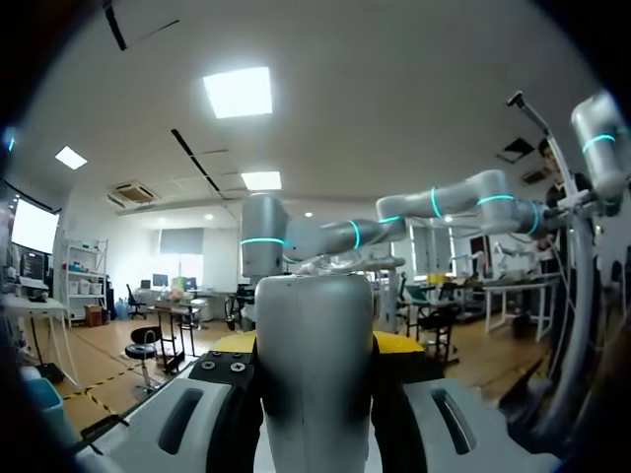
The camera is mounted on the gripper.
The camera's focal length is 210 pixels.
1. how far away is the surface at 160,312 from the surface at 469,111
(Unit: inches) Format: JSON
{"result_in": 155.3}
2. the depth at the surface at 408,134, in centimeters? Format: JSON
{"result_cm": 212.0}
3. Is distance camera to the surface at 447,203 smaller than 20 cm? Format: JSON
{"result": false}
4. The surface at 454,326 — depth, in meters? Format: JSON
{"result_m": 2.922}
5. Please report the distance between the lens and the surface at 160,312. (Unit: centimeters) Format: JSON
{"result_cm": 158.3}
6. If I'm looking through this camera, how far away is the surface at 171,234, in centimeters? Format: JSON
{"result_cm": 432.3}
